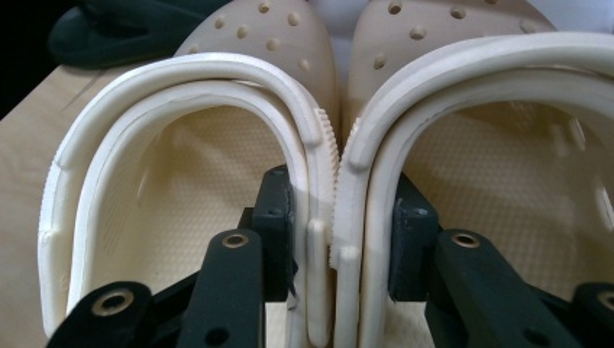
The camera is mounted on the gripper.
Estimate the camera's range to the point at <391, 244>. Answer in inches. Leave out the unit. 3
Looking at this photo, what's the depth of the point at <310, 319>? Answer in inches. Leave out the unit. 4
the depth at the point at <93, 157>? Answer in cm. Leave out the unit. 10
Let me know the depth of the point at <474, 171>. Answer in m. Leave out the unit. 0.14
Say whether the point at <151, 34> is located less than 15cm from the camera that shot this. no
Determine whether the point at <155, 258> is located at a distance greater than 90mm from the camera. yes
